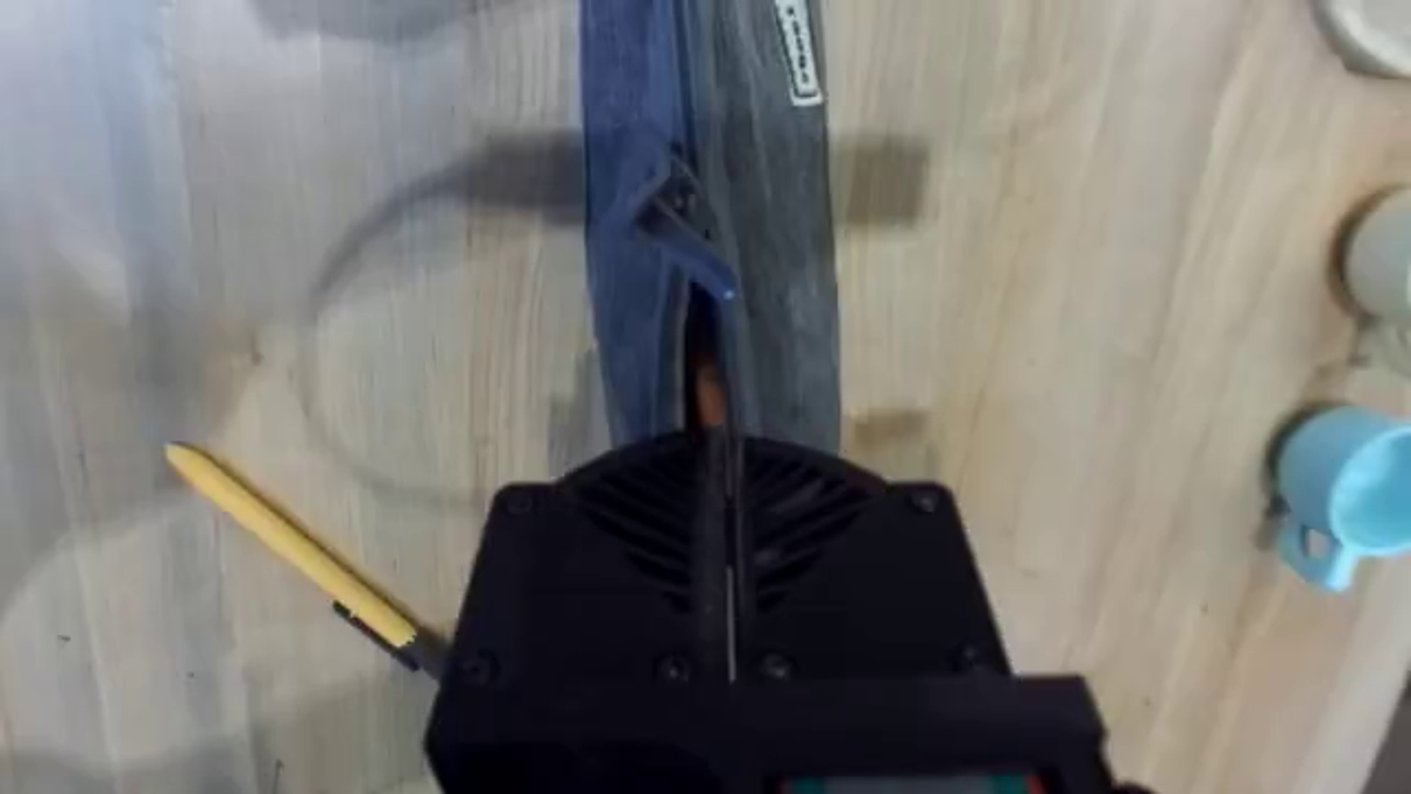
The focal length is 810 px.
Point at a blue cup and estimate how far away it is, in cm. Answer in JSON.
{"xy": [1345, 453], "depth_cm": 31.3}
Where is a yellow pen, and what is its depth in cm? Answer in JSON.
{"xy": [360, 605], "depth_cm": 31.6}
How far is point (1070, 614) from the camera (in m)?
0.366
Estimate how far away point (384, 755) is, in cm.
34.9
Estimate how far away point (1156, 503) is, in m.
0.353
